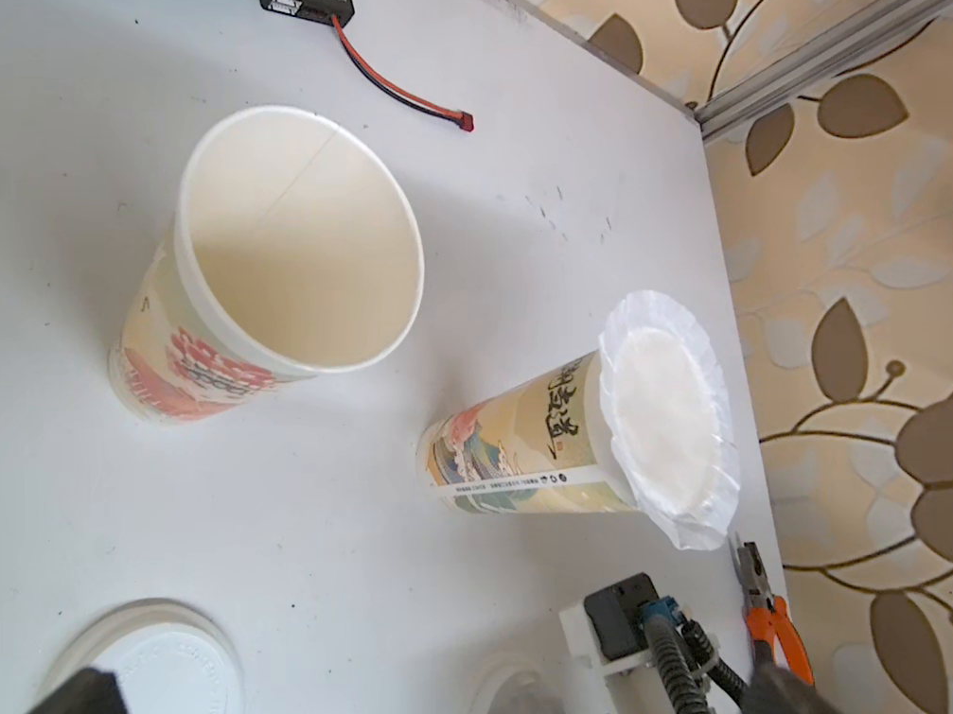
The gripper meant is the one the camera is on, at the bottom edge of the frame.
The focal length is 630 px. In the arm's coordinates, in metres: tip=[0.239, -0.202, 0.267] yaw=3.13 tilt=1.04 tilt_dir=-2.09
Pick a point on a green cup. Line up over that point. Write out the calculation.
Green cup: at (521, 444)
Spot straight below the gripper: (61, 647)
Offset right in the image ≈ 0.174 m
Offset up in the image ≈ 0.089 m
Image right, in the arm's axes = (cos(yaw), sin(yaw)) = (cos(3.13), sin(3.13)) = (-1.000, 0.012)
Image up, in the arm's axes = (-sin(yaw), cos(yaw)) = (-0.012, -1.000)
Move = offset right * image right + offset up * image up = 0.174 * (-1.000, 0.012) + 0.089 * (-0.012, -1.000) = (-0.175, -0.087) m
New position = tip + move = (0.239, -0.202) + (-0.175, -0.087) = (0.064, -0.289) m
Distance to move = sqrt((-0.175)^2 + (-0.087)^2) = 0.195 m
Lined up already (within 0.02 m)? 0.195 >= 0.02, so no
